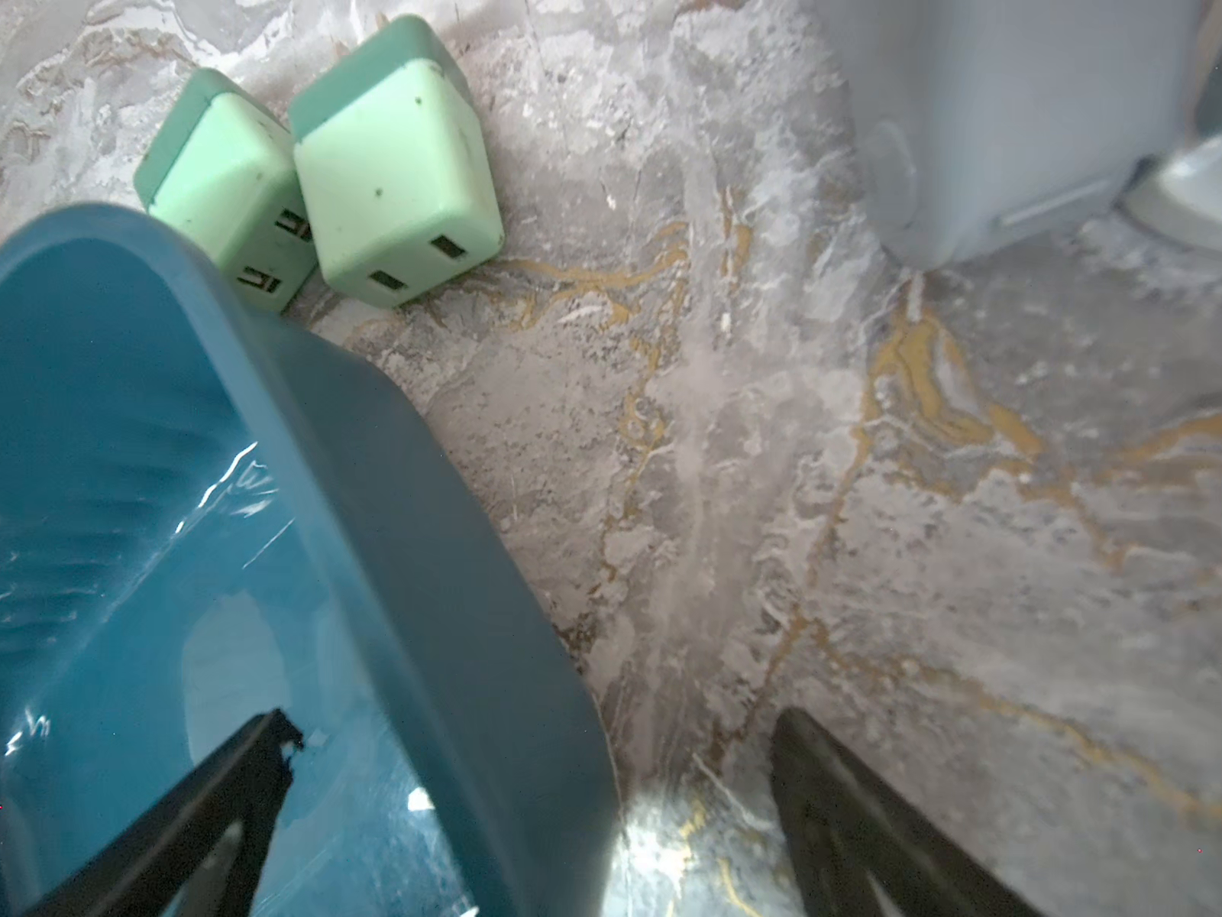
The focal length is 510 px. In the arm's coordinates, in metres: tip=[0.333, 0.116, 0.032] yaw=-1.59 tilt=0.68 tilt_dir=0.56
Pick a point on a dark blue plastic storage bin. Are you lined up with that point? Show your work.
Dark blue plastic storage bin: pixel (144, 398)
Going straight down, the gripper lands at: (576, 706)
Error right in the image ≈ -0.104 m
Error up in the image ≈ 0.065 m
Image right, in the arm's axes = (cos(yaw), sin(yaw)) = (cos(-1.59), sin(-1.59)) = (-0.019, -1.000)
Image up, in the arm's axes = (-sin(yaw), cos(yaw)) = (1.000, -0.019)
Move = error right · image right + error up · image up = -0.104 · (-0.019, -1.000) + 0.065 · (1.000, -0.019) = (0.067, 0.103) m
New position = tip + move = (0.333, 0.116) + (0.067, 0.103) = (0.400, 0.219) m
Distance to move = √(0.067² + 0.103²) = 0.123 m
Lined up (within 0.02 m)? 0.123 ≥ 0.02, so no
